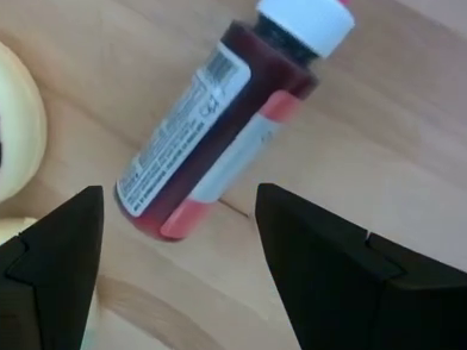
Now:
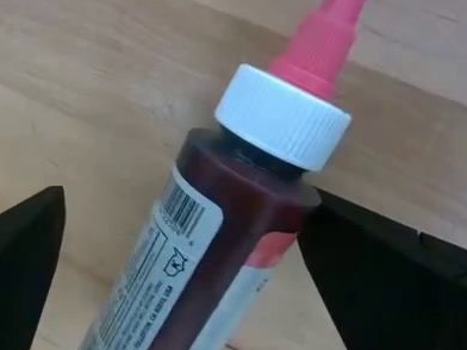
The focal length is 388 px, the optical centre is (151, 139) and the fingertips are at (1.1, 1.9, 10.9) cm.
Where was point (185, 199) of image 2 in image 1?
[224, 62]
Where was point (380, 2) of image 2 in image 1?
out of view
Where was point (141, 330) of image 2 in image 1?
[173, 155]
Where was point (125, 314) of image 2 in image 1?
[163, 145]
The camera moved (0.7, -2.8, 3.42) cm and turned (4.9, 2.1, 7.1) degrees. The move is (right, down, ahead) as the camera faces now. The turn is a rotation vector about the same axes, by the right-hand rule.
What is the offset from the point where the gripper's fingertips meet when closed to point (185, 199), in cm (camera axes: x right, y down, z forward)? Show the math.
In image 1: (224, 62)
Lens distortion: small
With the camera's turn undone = (224, 62) rotated by (-4.9, -2.1, -7.1) degrees = (201, 89)
Parallax in y = 89 - 199 = -110 px
Pixels from centre = 89 - 139 = -50 px
Depth = (focal length * move down - pixels from centre * move ahead) / parallax = (388 * (-2.8) - (-50) * 3.42) / (-110) = (-1086.4 - (-171)) / (-110) = -915.4 / (-110) = 8.3 cm
Right of the camera = (x - centre x) * depth / focal length = (185 - 151) * 8.3 / 388 = 0.7 cm
Down from the camera = (y - centre y) * depth / focal length = (199 - 139) * 8.3 / 388 = 1.3 cm
Offset = (right, down, depth) - fingertips = (0.7, 1.3, 8.3) - (1.1, 1.9, 10.9) = (-0.4, -0.6, -2.6) cm
Between the fingers? maybe
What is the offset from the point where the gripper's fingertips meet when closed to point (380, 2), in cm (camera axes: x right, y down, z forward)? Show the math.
In image 1: out of view, so can't triangulate
Depth: about 9.3 cm
Right of the camera = (x - centre x) * depth / focal length = (380 - 151) * 9.3 / 388 = 5.5 cm
Down from the camera = (y - centre y) * depth / focal length = (2 - 139) * 9.3 / 388 = -3.3 cm
Offset = (right, down, depth) - fingertips = (5.5, -3.3, 9.3) - (1.1, 1.9, 10.9) = (4.4, -5.2, -1.6) cm
Between the fingers? no
